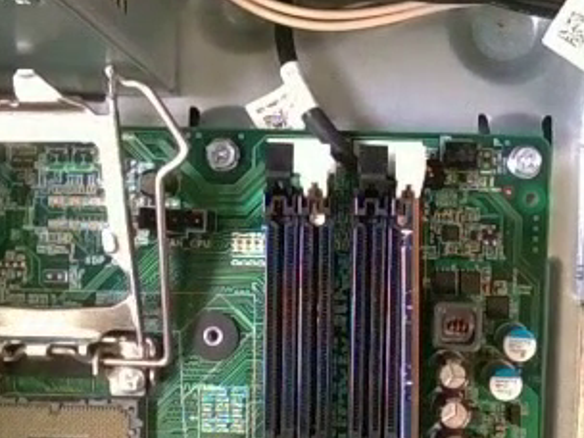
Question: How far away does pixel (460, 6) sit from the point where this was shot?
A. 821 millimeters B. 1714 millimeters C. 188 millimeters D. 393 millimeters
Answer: C.

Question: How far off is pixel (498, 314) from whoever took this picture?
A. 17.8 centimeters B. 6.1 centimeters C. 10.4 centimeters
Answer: A.

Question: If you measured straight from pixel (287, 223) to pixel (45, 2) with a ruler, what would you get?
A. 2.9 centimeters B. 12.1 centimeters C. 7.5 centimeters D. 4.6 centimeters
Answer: C.

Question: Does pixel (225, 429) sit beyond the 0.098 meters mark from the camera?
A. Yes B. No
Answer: A.

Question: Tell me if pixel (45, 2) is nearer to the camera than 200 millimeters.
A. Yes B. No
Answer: A.

